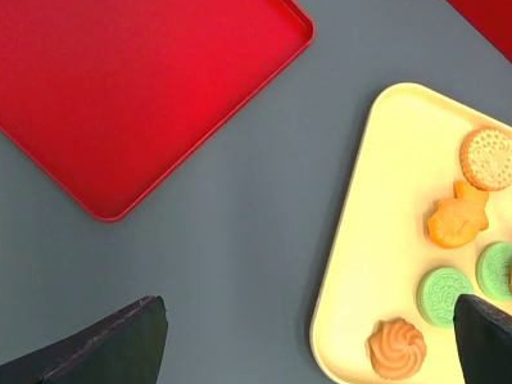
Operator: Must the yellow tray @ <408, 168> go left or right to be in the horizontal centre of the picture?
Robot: left
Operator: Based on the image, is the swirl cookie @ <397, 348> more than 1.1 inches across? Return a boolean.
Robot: True
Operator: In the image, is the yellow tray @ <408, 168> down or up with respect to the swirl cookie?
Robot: up
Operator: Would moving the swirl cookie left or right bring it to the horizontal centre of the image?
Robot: left
